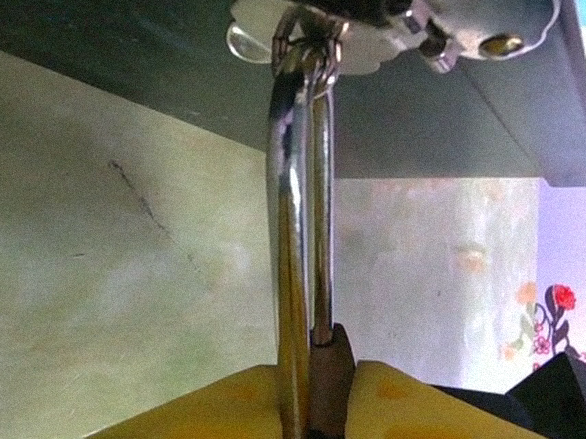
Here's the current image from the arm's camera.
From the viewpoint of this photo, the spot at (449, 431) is 2.8 inches away.
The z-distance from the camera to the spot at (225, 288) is 5.6 inches.
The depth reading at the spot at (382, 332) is 9.1 inches.
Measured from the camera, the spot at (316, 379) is 3.2 inches away.
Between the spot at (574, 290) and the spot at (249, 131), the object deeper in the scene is the spot at (574, 290).
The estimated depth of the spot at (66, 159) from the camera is 4.0 inches.
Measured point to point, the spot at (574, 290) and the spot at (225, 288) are 23.6 inches apart.
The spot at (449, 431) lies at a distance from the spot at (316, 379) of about 0.8 inches.
